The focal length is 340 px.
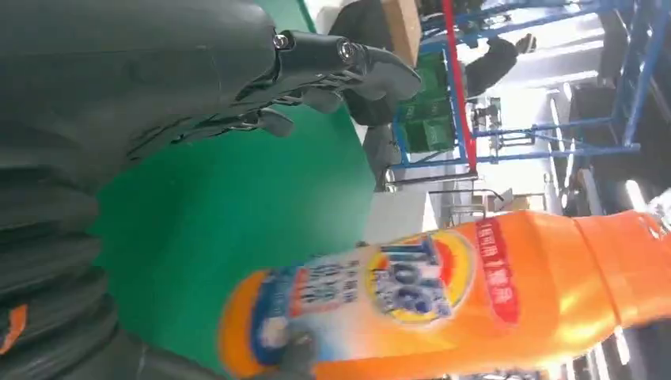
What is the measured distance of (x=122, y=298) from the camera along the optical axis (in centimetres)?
32.8

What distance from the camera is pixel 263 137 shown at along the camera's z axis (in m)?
0.528
